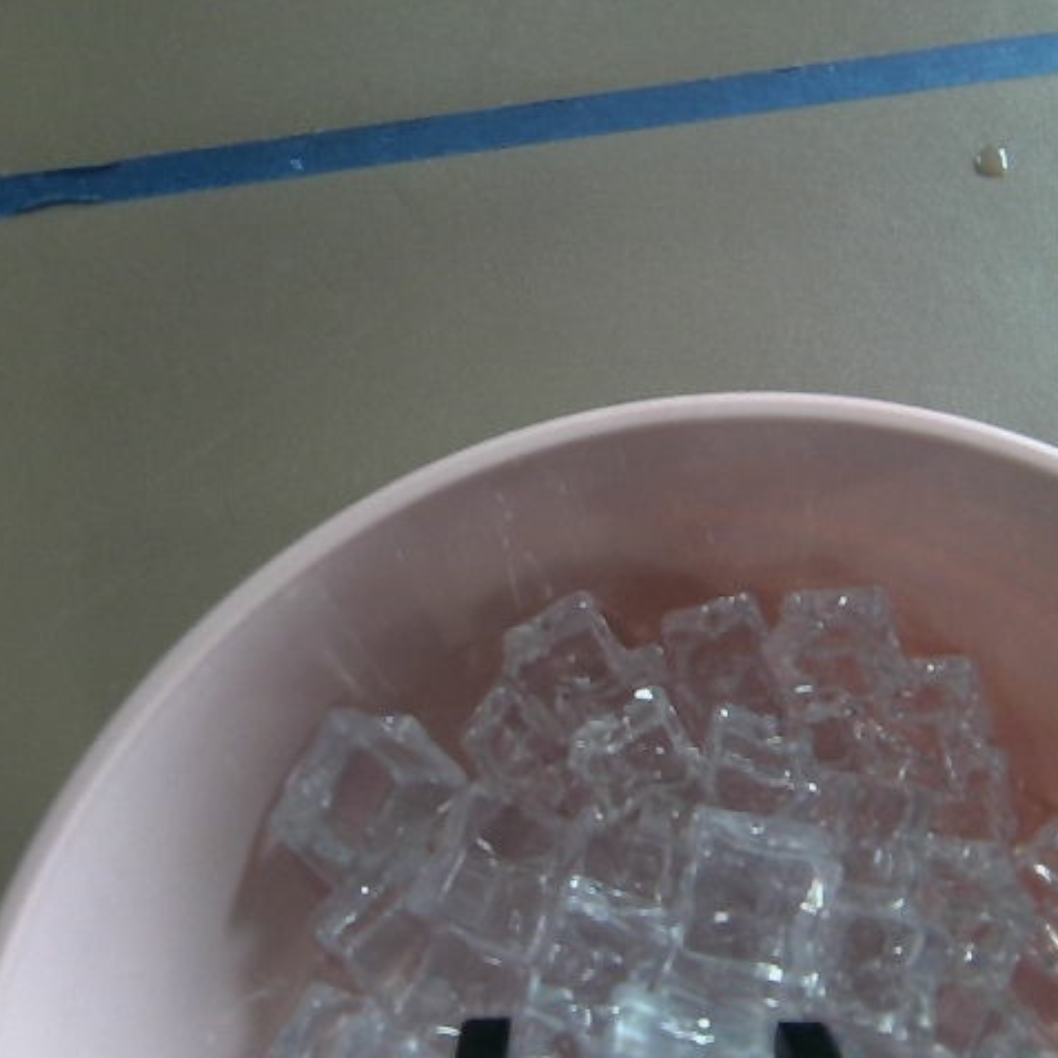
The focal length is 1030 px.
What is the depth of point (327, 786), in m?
0.18
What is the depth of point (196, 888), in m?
0.16
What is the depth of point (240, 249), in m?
0.24
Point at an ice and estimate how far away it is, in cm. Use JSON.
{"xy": [369, 790], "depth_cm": 18.2}
